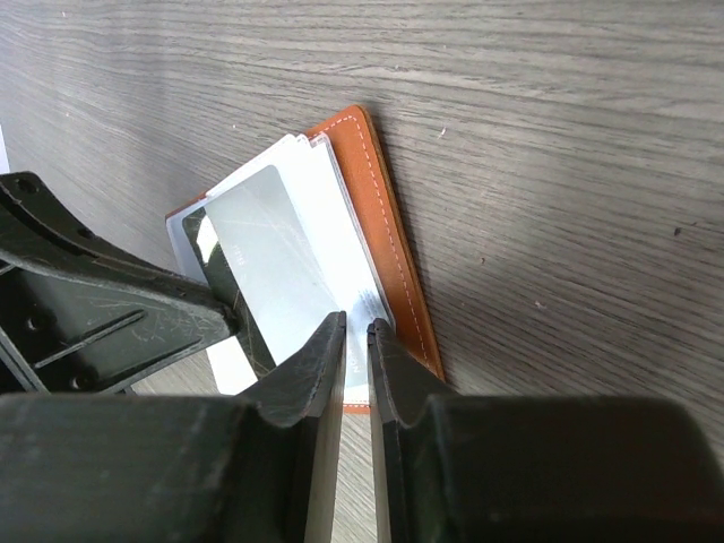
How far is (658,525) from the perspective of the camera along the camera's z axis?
2.9 centimetres

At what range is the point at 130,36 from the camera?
23.9 cm

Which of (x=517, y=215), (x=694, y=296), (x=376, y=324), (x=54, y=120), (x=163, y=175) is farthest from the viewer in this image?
(x=54, y=120)

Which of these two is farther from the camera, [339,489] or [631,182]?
[339,489]

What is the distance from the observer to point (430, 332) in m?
0.138

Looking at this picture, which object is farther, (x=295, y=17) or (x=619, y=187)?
(x=295, y=17)

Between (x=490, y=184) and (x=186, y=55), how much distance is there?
165 millimetres

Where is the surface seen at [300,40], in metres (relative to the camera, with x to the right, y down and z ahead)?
(-0.022, -0.080, 0.152)

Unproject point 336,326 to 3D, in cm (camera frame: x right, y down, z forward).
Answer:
(-0.8, 1.6, 12.9)

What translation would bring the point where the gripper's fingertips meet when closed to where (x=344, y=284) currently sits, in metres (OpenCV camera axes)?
(-0.004, -0.013, 0.004)

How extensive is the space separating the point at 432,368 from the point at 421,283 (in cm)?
2.7

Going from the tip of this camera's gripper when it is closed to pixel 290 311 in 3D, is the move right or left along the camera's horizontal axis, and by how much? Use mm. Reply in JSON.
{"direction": "left", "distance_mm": 25}

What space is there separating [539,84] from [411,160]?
0.134 ft

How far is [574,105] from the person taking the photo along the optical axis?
98mm

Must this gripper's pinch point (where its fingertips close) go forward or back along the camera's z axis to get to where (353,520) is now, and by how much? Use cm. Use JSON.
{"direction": "forward", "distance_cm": 4.4}

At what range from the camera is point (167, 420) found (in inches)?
1.31

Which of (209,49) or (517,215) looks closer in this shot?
(517,215)

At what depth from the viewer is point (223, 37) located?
0.596 feet

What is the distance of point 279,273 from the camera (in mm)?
166

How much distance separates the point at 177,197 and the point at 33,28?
24.7 cm

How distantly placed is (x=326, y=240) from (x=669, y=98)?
101mm

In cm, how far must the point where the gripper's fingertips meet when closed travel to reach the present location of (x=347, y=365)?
2.2

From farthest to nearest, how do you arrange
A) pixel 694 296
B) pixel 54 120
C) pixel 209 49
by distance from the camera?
pixel 54 120
pixel 209 49
pixel 694 296

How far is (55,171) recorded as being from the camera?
400mm

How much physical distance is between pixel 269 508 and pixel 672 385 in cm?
9.0

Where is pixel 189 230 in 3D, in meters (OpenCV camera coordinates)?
(-0.077, -0.018, 0.196)

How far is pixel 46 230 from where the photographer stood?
0.182 meters
